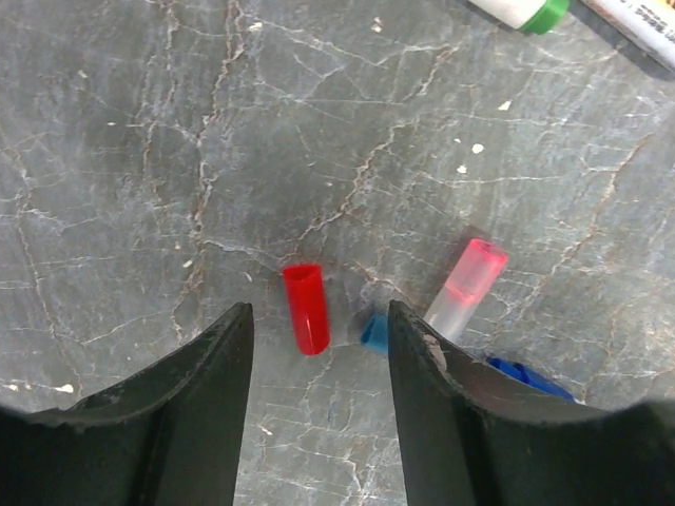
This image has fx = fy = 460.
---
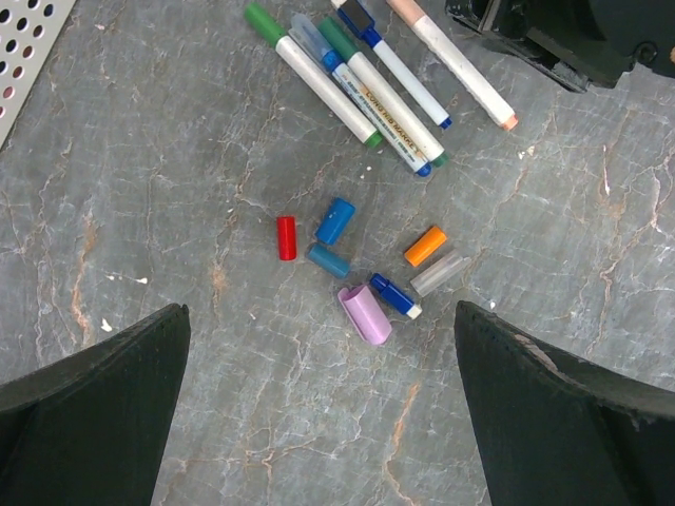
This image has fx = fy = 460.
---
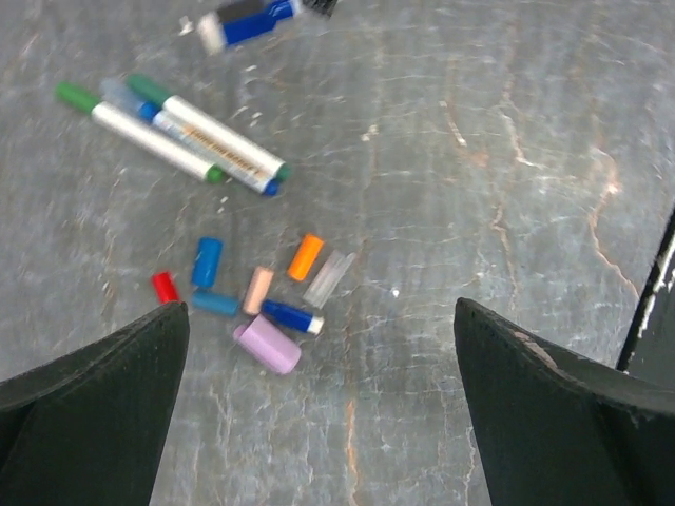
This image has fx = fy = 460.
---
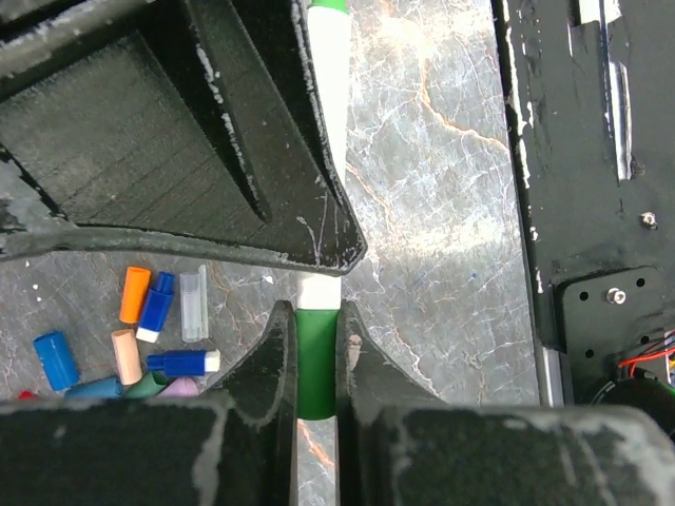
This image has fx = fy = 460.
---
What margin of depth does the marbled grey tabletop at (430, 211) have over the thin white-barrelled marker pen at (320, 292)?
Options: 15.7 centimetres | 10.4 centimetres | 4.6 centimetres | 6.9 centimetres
15.7 centimetres
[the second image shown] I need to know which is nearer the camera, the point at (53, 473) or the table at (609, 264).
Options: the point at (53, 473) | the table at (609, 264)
the point at (53, 473)
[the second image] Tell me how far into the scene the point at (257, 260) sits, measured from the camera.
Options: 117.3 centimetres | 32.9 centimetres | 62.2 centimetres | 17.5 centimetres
32.9 centimetres
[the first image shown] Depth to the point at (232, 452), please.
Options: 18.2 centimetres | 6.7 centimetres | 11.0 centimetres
11.0 centimetres
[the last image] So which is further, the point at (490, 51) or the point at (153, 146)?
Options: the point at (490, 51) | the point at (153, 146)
the point at (490, 51)
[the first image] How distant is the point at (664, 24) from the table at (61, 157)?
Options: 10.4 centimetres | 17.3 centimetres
17.3 centimetres
